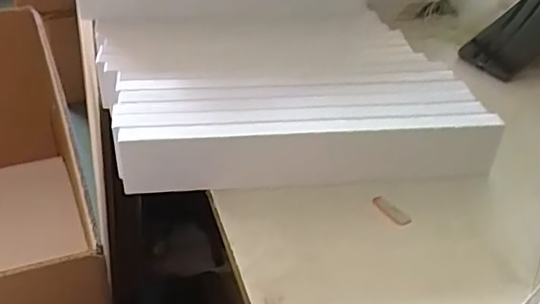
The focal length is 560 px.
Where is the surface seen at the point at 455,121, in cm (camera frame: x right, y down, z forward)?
(14.6, -2.4, 43.8)

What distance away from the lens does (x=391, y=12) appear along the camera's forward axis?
703 mm

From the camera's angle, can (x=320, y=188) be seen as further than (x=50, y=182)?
No

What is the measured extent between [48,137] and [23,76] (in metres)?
0.155

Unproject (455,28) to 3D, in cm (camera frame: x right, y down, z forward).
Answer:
(24.1, -16.0, 72.2)

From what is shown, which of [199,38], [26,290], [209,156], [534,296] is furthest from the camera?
[199,38]

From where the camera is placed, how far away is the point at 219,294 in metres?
0.915

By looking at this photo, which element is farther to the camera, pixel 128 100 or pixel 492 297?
pixel 128 100

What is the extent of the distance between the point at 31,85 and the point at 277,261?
0.703 metres

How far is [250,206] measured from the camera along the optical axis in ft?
1.468

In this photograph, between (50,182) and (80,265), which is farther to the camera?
(50,182)

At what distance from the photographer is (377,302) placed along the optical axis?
371 millimetres

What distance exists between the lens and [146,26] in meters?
0.577

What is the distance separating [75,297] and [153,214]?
37.3 centimetres

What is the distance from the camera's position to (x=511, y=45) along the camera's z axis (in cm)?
61.2

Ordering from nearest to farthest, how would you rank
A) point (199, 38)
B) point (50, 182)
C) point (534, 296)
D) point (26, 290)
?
point (534, 296) < point (26, 290) < point (199, 38) < point (50, 182)

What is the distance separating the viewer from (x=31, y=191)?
1.034 m

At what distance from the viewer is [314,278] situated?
0.379 m

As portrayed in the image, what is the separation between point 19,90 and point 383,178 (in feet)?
2.384

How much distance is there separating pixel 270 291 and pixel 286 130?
0.123 metres

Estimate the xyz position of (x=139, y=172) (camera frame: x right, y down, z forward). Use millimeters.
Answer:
(-100, 16, 426)

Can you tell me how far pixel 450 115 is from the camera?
445 mm

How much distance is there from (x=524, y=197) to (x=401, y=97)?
12.8 centimetres
